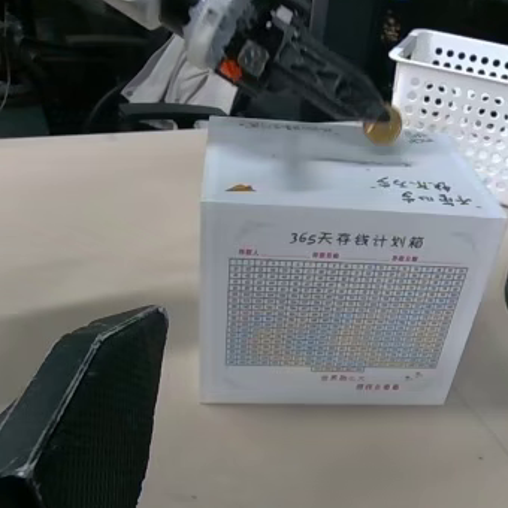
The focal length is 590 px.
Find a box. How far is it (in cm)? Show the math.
Position in the image: (342, 290)
Endpoints: (199, 260), (493, 264)
Span in the image = √((493 - 199)² + (264 - 260)²) = 294 px
True span ≈ 16.1 cm
Depth = focal length · true span / span in the image = 590 · 16.1 / 294 = 32.3 cm
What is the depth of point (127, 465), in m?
0.081
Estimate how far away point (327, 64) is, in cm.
33.0
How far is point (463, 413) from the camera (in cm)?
40.0
